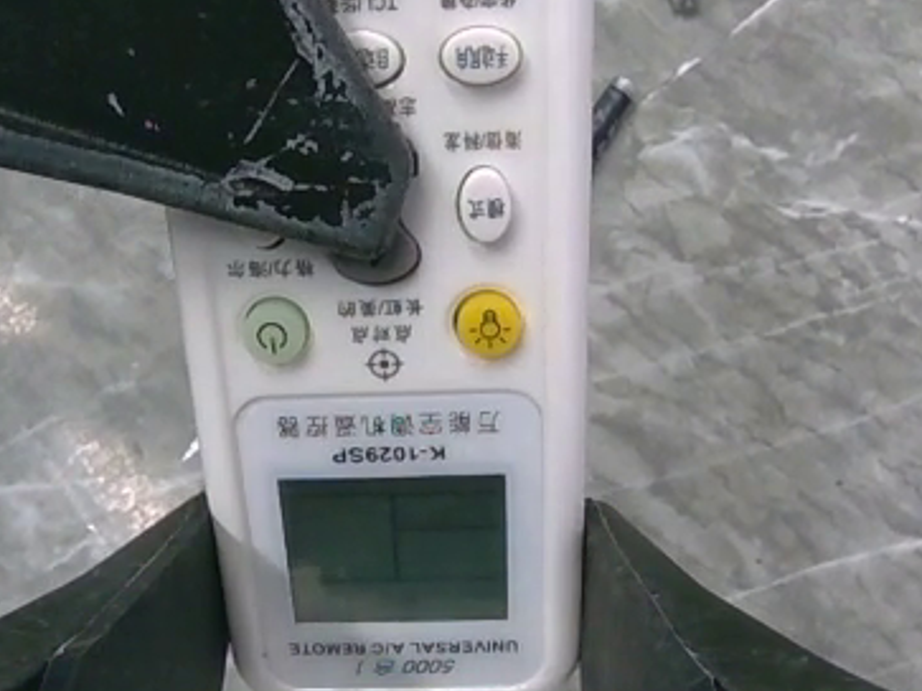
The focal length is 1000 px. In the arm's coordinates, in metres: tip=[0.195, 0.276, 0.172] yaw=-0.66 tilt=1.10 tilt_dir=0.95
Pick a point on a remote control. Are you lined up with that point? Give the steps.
Remote control: pixel (394, 405)
Spot straight below the gripper: (402, 522)
Error right in the picture: about 0.003 m
Error up in the picture: about 0.011 m
Picture right, in the arm's axes = (cos(yaw), sin(yaw)) = (cos(-0.66), sin(-0.66)) = (0.790, -0.613)
Picture up, in the arm's axes = (-sin(yaw), cos(yaw)) = (0.613, 0.790)
Move = error right * picture right + error up * picture up = 0.003 * (0.790, -0.613) + 0.011 * (0.613, 0.790) = (0.009, 0.007) m
Goal = tip + move = (0.195, 0.276) + (0.009, 0.007) = (0.204, 0.283) m
Length of the move = sqrt(0.009^2 + 0.007^2) = 0.011 m
Lined up (within 0.02 m)? 0.011 < 0.02, so yes
